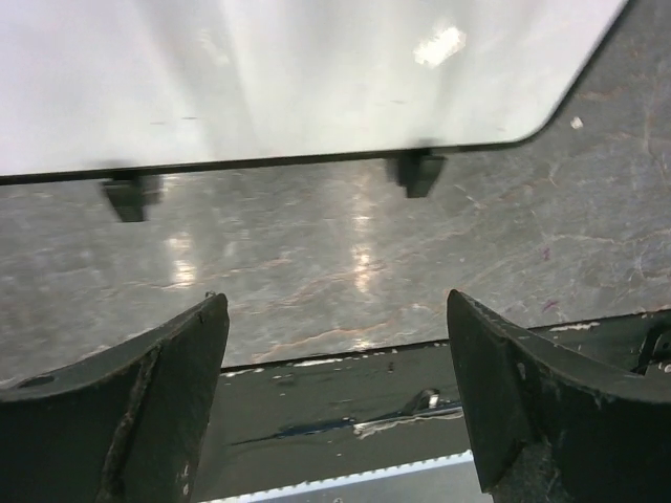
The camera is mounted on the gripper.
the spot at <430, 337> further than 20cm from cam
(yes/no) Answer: yes
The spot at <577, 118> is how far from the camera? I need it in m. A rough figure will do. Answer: 0.25m
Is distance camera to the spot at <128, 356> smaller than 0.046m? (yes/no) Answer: no
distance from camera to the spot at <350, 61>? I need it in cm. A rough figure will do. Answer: 16cm
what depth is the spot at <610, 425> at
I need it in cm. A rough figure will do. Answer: 6cm
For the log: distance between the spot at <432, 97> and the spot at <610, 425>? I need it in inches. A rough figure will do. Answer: 6in
